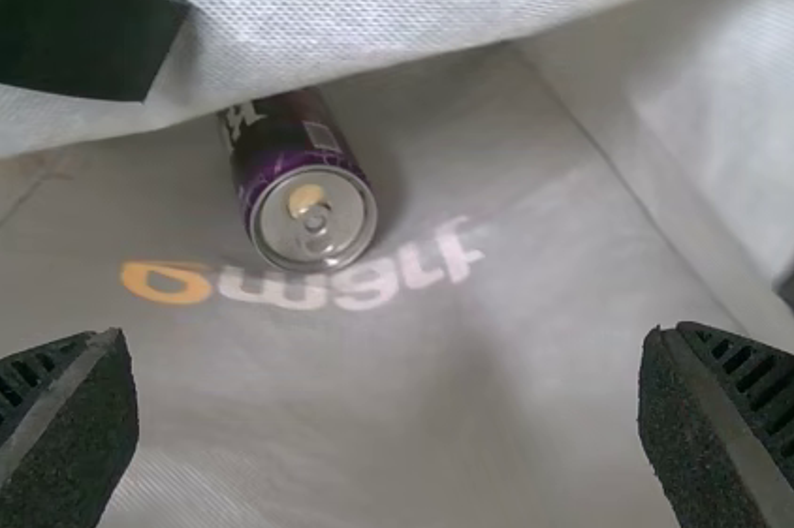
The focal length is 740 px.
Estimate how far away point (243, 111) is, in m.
0.346
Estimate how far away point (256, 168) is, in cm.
31.0
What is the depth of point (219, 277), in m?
0.313
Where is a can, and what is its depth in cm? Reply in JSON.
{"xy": [309, 207], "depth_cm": 31.2}
